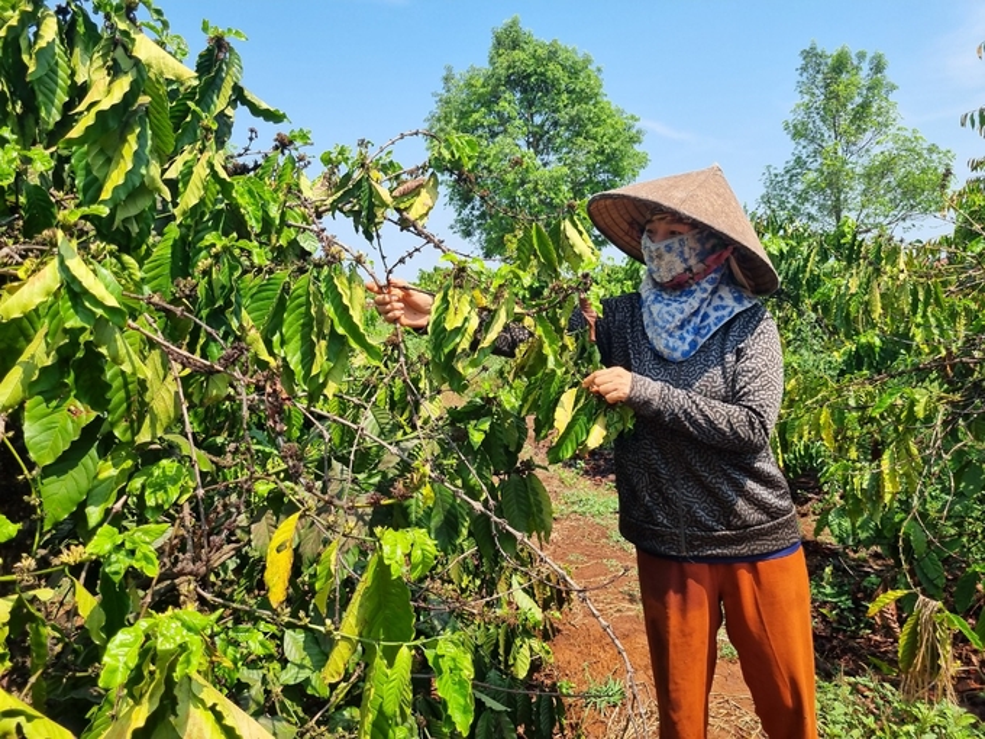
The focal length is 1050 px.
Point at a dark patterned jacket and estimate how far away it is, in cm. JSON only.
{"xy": [700, 438], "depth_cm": 216.5}
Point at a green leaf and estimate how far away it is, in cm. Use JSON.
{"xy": [372, 618], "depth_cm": 158.3}
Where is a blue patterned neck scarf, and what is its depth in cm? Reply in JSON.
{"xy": [690, 302], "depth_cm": 228.4}
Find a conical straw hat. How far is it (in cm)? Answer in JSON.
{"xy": [688, 206], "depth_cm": 225.2}
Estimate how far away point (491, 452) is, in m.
2.330
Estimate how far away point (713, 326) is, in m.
2.268
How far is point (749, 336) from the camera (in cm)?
226.7
